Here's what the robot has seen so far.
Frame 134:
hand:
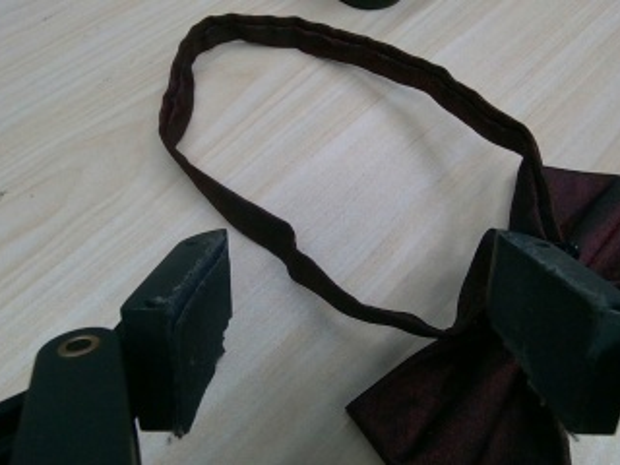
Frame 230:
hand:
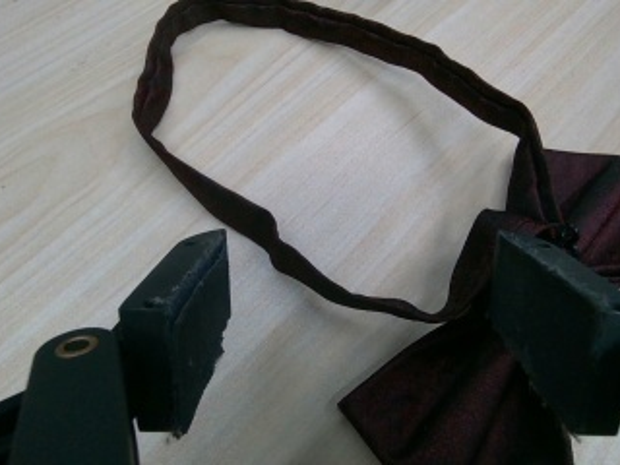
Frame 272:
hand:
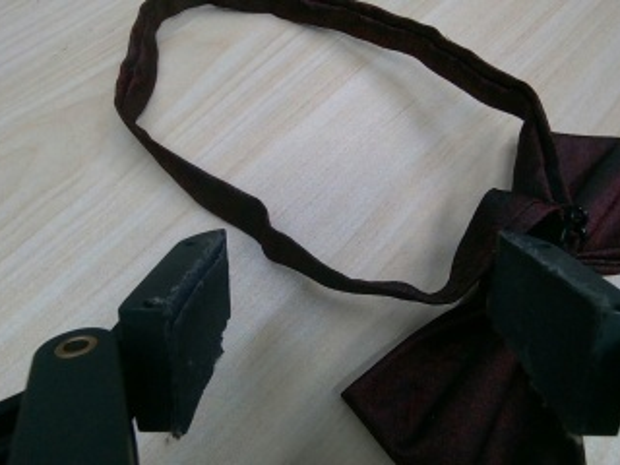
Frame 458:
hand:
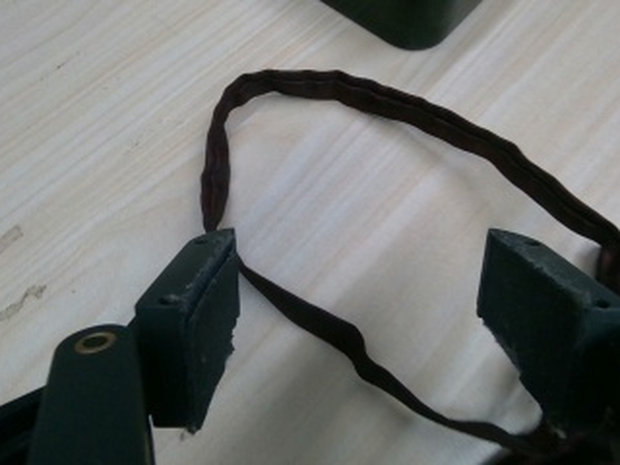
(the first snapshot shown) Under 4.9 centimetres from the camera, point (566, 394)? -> no
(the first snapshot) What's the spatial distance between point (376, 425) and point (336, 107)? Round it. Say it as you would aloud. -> twelve centimetres
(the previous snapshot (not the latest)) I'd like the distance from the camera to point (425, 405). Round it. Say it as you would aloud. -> eleven centimetres
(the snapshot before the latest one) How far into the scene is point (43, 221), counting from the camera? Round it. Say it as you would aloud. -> fourteen centimetres
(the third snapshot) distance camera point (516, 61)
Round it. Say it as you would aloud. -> seventeen centimetres
